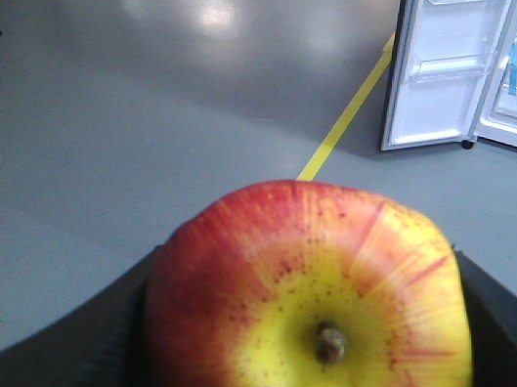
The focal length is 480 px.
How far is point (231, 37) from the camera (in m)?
2.576
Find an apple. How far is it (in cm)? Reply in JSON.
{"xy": [313, 314], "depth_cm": 9.0}
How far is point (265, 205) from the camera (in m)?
0.094
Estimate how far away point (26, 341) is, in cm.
7.9
